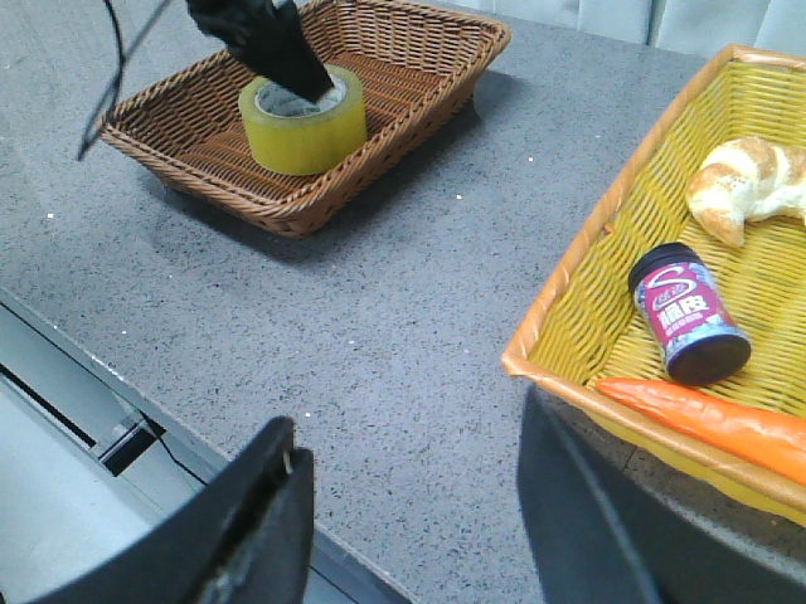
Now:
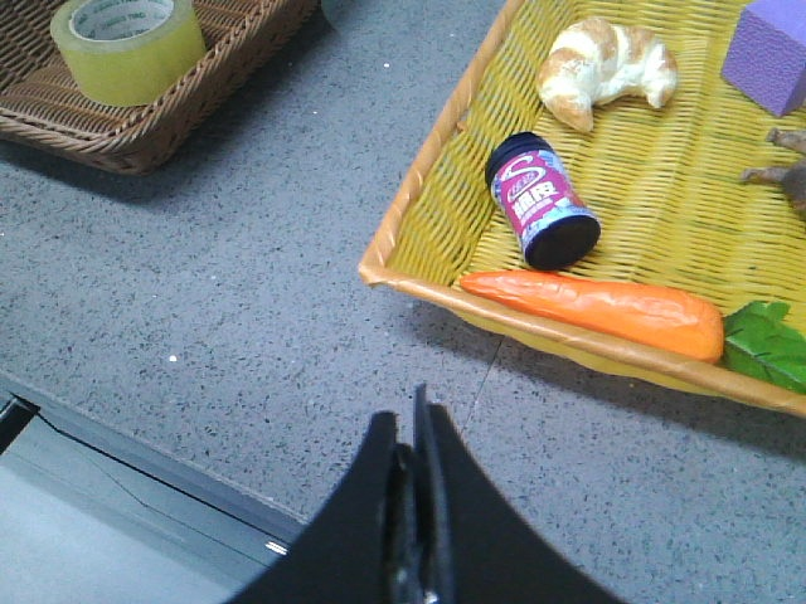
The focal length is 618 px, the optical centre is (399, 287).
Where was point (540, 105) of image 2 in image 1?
[688, 214]
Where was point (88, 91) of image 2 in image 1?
[261, 158]
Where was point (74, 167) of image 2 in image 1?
[239, 224]
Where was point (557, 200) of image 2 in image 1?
[708, 316]
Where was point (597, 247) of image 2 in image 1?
[744, 368]
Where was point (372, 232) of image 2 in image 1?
[506, 319]
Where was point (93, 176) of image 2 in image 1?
[254, 234]
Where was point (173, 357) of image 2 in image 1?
[308, 414]
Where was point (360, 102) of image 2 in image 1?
[503, 192]
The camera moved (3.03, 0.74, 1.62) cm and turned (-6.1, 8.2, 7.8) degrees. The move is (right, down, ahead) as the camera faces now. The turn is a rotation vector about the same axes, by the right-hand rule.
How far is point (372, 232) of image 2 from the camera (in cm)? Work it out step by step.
Match in image 1: (506, 319)
Lens distortion: small
Without the rotation = (506, 319) rotated by (6.1, -8.2, -7.8) degrees = (416, 245)
Parallax in x = 416 − 372 = 44 px
Pixels from centre = 416 − 399 = 17 px
Depth = (focal length × move right − pixels from centre × move ahead) / parallax = (618 × 3.03 − 17 × 1.62) / 44 = (1872.54 − 27.54) / 44 = 1845 / 44 = 41.9 cm
